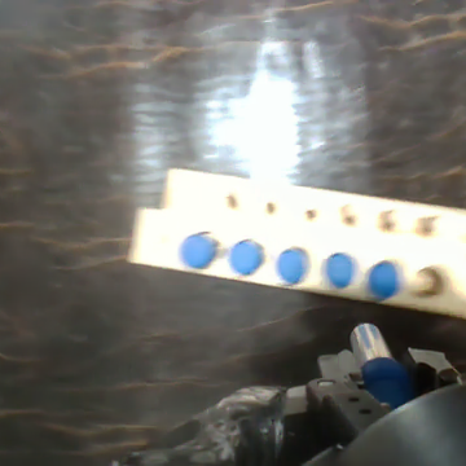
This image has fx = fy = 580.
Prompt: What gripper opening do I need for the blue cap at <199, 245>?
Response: The blue cap at <199, 245>: about 2.0 cm.

